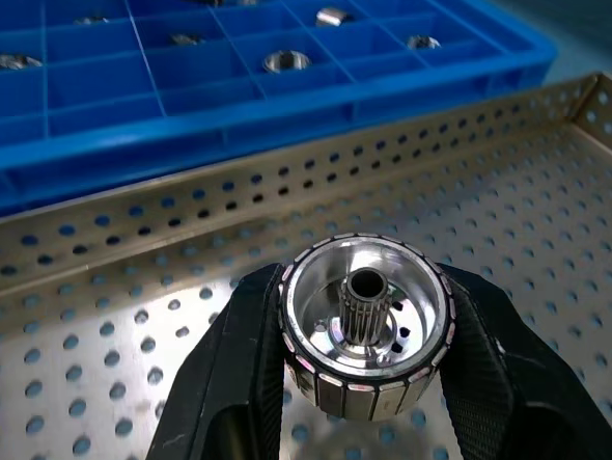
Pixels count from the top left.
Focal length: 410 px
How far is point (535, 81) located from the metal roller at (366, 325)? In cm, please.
27
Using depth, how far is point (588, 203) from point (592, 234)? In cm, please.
3
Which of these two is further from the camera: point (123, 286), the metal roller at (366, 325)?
point (123, 286)
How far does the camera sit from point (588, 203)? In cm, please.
25
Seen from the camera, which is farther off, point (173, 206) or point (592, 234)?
point (592, 234)
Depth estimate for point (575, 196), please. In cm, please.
26
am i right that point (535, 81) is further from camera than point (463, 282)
Yep
